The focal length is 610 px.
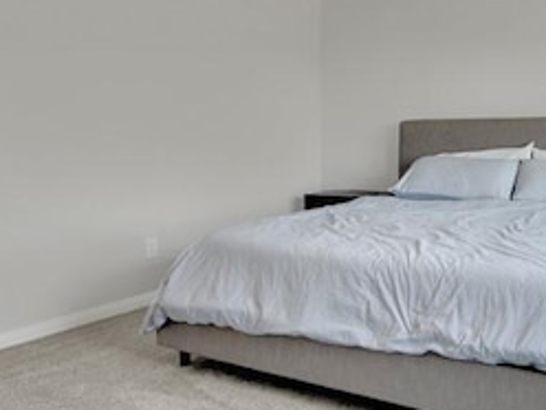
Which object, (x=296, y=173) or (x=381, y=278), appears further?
(x=296, y=173)

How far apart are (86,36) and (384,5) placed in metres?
2.28

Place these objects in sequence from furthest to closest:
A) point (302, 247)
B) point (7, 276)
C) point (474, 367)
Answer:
1. point (7, 276)
2. point (302, 247)
3. point (474, 367)

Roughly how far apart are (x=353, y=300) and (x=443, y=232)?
570 millimetres

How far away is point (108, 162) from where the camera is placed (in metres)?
3.98

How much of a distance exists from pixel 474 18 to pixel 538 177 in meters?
1.49

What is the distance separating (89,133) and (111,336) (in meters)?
1.13

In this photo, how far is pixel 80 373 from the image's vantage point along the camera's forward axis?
3.16 m

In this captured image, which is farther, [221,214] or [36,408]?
[221,214]

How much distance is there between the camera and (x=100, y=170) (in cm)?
395

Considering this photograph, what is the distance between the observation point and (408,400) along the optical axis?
7.38 ft

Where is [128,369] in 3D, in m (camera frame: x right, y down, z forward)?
(-0.60, 0.72, 3.16)

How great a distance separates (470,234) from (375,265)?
52cm

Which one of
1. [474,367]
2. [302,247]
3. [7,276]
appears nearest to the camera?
[474,367]

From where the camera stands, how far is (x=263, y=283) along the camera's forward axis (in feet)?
8.73

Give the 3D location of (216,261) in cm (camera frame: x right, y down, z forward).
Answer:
(-21, 23, 286)

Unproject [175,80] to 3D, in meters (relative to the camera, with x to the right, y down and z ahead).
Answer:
(-0.59, -0.82, 4.22)

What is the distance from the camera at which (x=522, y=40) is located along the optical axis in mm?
4107

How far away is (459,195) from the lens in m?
3.82

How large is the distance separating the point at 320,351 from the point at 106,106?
2.15 m

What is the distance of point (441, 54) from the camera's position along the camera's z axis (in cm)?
457

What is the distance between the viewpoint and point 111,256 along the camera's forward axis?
4054mm

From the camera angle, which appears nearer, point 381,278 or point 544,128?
point 381,278
